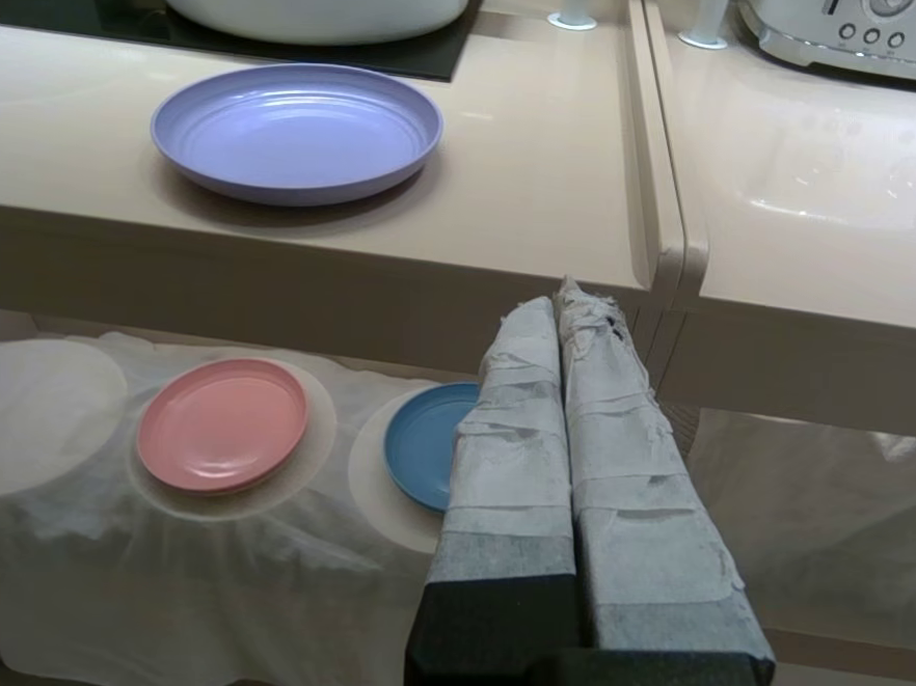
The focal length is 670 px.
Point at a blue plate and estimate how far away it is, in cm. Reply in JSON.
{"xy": [419, 437], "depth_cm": 82.8}
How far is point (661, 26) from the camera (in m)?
0.693
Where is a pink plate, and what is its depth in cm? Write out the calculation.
Pixel: (224, 416)
Edge pixels: (139, 426), (305, 426)
Apparent size = 305 − 139 = 166 px
Real size ≈ 20.0 cm
Depth = focal length × real size ÷ apparent size = 670 × 20.0 ÷ 166 = 80.7 cm
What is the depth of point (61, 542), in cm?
75.3
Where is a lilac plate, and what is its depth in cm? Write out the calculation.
Pixel: (303, 136)
Edge pixels: (153, 134), (440, 134)
Apparent size = 440 − 153 = 287 px
Real size ≈ 19.6 cm
Depth = focal length × real size ÷ apparent size = 670 × 19.6 ÷ 287 = 45.8 cm
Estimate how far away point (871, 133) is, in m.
0.622
